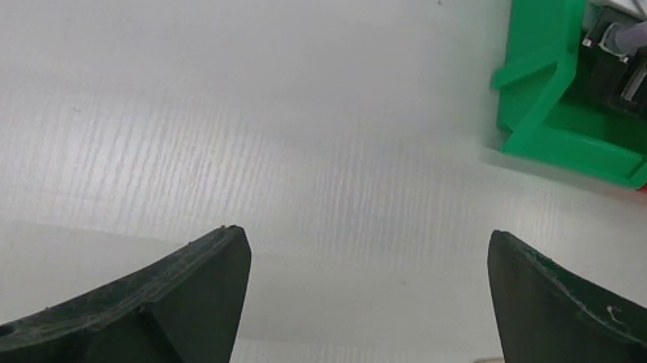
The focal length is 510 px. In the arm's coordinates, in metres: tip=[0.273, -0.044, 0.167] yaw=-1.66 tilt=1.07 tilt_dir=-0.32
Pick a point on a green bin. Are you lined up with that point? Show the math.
Green bin: at (551, 13)
Going straight down, the gripper lands at: (271, 241)
Offset right in the picture ≈ 0.160 m
Offset up in the picture ≈ 0.144 m
Picture right, in the arm's axes = (cos(yaw), sin(yaw)) = (cos(-1.66), sin(-1.66)) = (-0.089, -0.996)
Picture up, in the arm's axes = (-sin(yaw), cos(yaw)) = (0.996, -0.089)
Move = offset right × picture right + offset up × picture up = 0.160 × (-0.089, -0.996) + 0.144 × (0.996, -0.089) = (0.129, -0.172) m
Goal = tip + move = (0.273, -0.044) + (0.129, -0.172) = (0.402, -0.216) m
Distance to move = √(0.129² + (-0.172)²) = 0.215 m
Lined up (within 0.02 m)? 0.215 ≥ 0.02, so no
